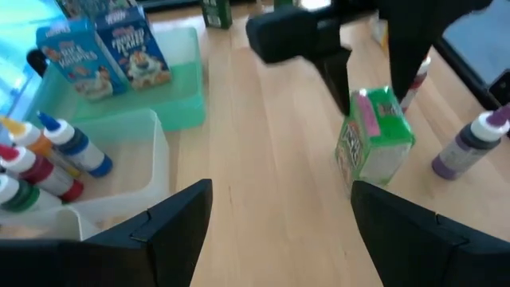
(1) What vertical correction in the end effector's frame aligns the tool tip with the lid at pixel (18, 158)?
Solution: 5.5 cm down
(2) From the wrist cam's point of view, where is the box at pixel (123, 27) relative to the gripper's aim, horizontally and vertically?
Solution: 21.3 cm to the left and 9.2 cm up
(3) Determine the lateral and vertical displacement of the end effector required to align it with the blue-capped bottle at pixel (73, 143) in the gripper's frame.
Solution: 23.5 cm to the left and 4.9 cm down
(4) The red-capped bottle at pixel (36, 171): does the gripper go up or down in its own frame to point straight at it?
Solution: down
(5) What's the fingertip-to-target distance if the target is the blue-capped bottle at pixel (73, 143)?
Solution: roughly 31.0 cm
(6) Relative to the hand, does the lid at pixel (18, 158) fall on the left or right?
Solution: left
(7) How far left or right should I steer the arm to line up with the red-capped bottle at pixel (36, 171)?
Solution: 27.2 cm to the left
